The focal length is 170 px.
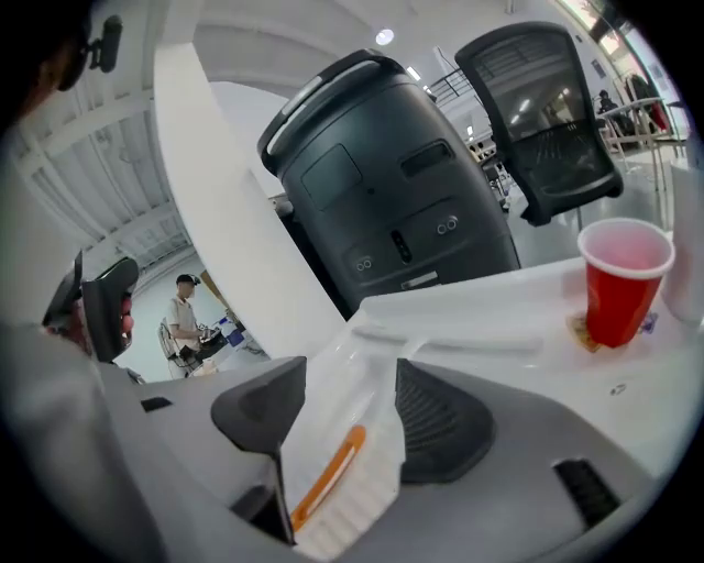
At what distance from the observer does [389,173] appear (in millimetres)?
342

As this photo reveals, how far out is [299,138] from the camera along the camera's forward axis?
367 millimetres

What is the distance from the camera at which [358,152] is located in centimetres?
34.3

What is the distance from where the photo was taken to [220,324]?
0.592 meters

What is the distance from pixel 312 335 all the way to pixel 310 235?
12.16 inches

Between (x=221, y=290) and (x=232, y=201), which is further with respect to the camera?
(x=232, y=201)

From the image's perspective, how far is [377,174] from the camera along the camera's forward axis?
35.1 centimetres

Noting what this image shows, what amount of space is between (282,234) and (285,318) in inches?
9.27

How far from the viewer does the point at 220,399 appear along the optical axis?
0.040 metres

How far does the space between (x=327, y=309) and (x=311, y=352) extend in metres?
0.134

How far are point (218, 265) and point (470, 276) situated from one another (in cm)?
61.3

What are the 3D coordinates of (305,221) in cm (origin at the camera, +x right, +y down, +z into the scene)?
(-15.0, -17.5, 50.1)

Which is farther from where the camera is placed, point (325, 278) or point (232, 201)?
point (325, 278)

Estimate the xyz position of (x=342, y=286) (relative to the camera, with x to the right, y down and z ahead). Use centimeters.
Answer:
(-3.2, 3.1, 53.1)

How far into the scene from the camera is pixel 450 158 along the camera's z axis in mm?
295

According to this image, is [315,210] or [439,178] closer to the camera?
[439,178]

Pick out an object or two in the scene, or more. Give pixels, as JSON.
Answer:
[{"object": "orange handle", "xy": [329, 472]}]

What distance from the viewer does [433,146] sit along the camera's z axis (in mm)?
293
